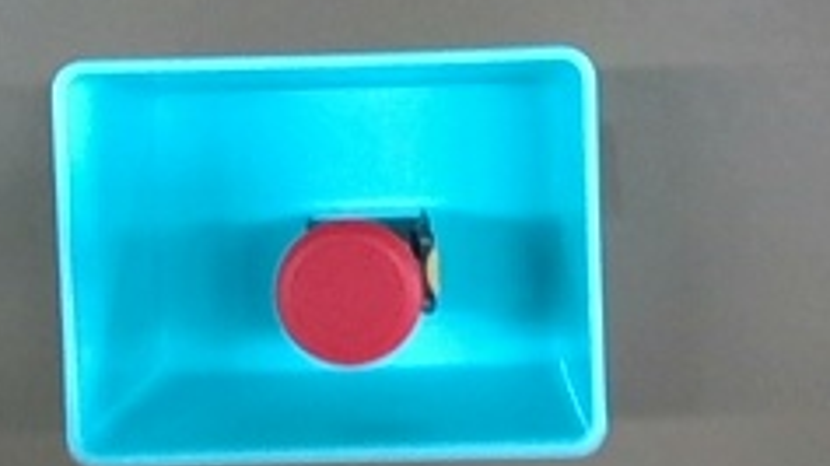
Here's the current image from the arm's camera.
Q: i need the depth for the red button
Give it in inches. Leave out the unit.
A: 13.8
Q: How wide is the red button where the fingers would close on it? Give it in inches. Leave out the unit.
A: 1.5
